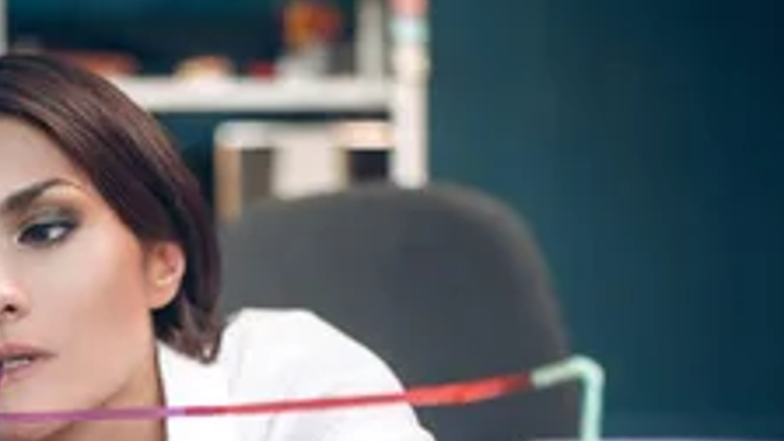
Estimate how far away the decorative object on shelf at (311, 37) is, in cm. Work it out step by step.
Edges: (309, 0), (309, 76)
True size ≈ 15.4 cm
Apparent size = 76 - 0 = 76 px
Focal length ≈ 1870 px
Depth = focal length · true size / apparent size = 1870 · 15.4 / 76 = 378.9 cm
